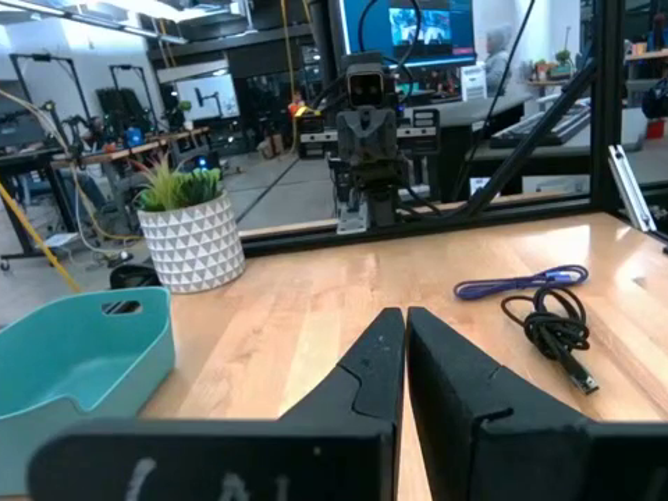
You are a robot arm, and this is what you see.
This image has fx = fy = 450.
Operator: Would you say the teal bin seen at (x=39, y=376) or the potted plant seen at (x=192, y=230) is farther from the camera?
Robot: the potted plant
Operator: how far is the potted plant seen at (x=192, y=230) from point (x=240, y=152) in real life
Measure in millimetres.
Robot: 5657 mm
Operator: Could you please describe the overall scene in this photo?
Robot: The photo shows a light wooden tabletop in a busy workshop or lab, with several items resting on it and dark gripper fingers in the foreground. Behind the table there is black framing with mechanical equipment, and further back are other workstations, screens and hanging cables.
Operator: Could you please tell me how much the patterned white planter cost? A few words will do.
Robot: Sorry, the photo can't show that.
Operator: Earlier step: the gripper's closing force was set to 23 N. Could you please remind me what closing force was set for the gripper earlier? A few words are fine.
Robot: It was set to 23 N.
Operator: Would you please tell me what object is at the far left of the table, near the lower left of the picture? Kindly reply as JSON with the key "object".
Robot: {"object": "teal bin"}
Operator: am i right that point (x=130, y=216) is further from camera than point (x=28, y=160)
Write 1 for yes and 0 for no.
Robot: 1
